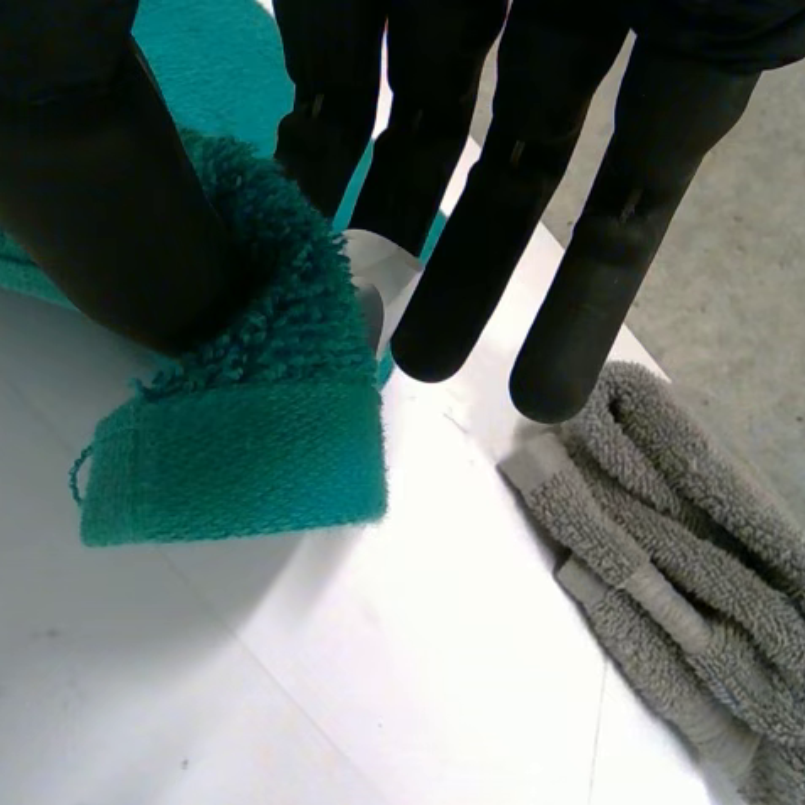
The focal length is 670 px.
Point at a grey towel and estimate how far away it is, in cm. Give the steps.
Location: (731, 623)
Endpoints: (635, 686), (804, 536)
Apparent size = sqrt((804 - 635)^2 + (686 - 536)^2) = 226 px
Actual size: about 8.6 cm
Distance from the camera = focal length * actual size / apparent size = 670 * 8.6 / 226 = 25.5 cm
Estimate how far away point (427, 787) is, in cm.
17.7
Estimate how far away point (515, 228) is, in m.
0.127
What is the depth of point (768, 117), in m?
0.511
